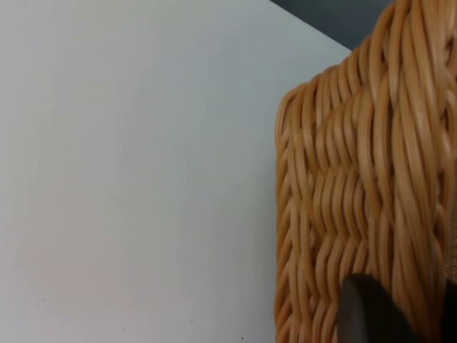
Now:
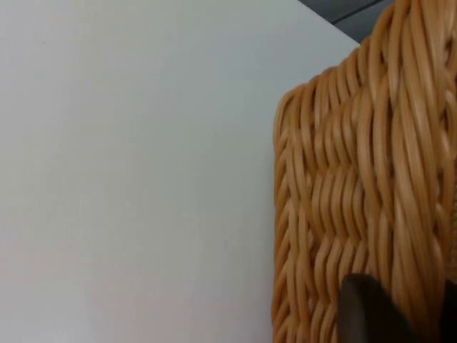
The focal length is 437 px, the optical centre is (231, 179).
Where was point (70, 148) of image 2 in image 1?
out of view
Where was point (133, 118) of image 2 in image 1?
[28, 75]
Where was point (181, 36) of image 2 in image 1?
out of view
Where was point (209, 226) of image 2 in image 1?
[118, 176]
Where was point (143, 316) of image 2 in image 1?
[54, 261]
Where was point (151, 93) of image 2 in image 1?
[46, 50]
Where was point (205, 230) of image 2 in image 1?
[113, 180]
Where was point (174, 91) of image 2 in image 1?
[71, 47]
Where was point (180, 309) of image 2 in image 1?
[92, 253]
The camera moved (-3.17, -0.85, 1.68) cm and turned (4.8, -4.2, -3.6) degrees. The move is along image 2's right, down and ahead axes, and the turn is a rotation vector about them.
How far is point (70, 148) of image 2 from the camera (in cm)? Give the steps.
Match in image 1: out of view, so can't triangulate
Estimated depth: about 18.0 cm
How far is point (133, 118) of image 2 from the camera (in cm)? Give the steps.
Match in image 1: (28, 75)
Lens distortion: small
Corrected for the turn = (28, 75) rotated by (-4.8, 4.2, 3.6) degrees = (74, 105)
Disparity in x = 74 - 133 = -59 px
Pixels from centre = 74 - 231 = -157 px
Depth = (focal length * move right - pixels from centre * move ahead) / disparity = (437 * (-3.17) - (-157) * 1.68) / (-59) = (-1385.29 - (-263.76)) / (-59) = -1121.53 / (-59) = 19.0 cm
